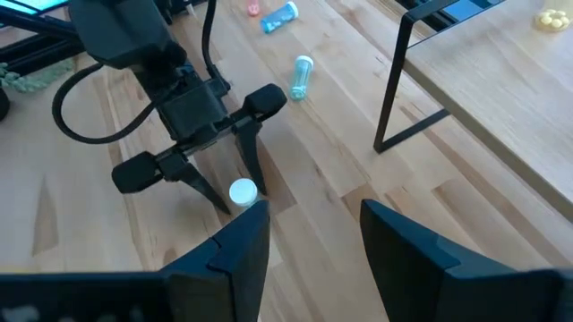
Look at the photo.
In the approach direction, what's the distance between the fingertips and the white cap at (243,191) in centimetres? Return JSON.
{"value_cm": 15.5}
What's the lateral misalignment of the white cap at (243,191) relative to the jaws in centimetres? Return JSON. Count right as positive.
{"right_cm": -5.8}
